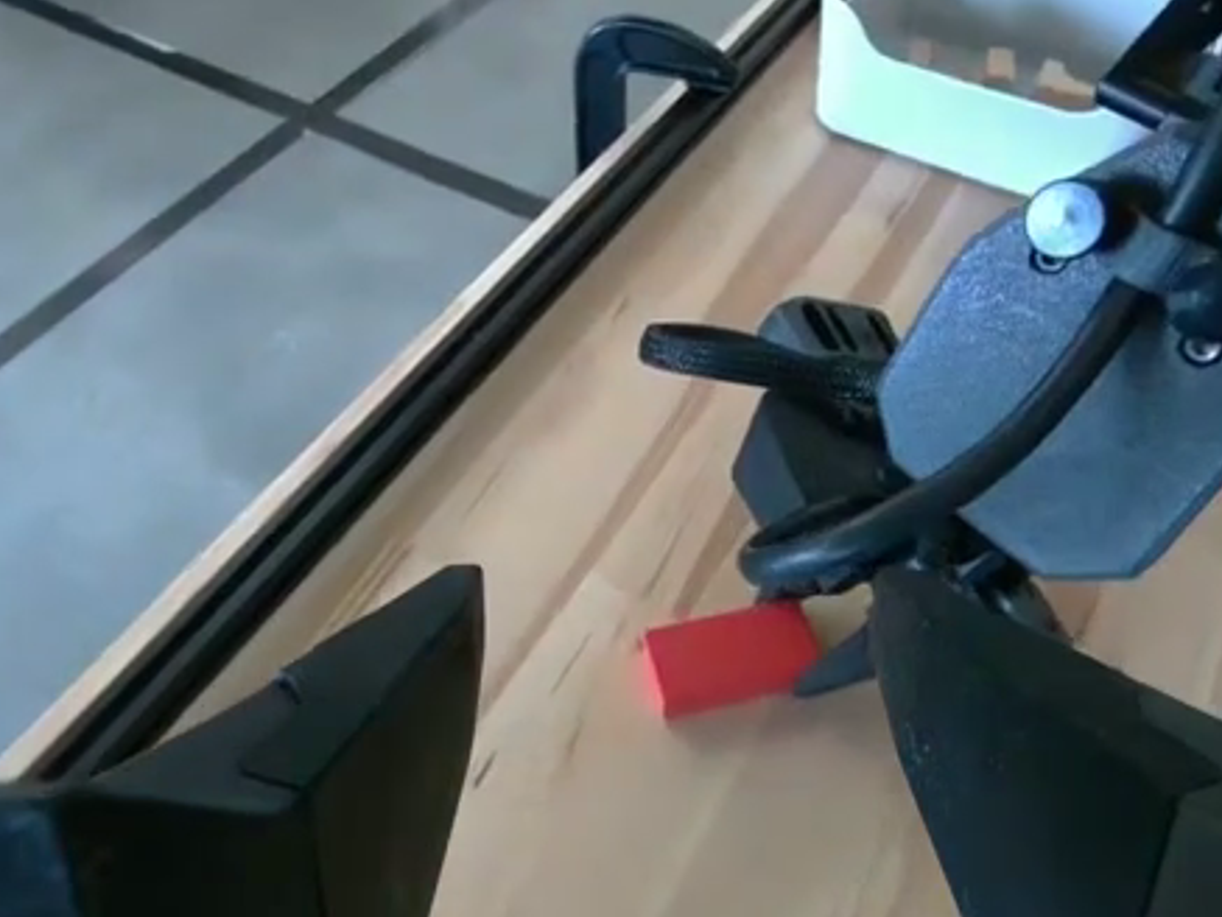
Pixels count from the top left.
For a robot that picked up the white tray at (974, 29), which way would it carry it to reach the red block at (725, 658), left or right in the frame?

left

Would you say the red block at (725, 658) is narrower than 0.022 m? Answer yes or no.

no

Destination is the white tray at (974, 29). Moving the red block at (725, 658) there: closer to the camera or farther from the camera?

farther

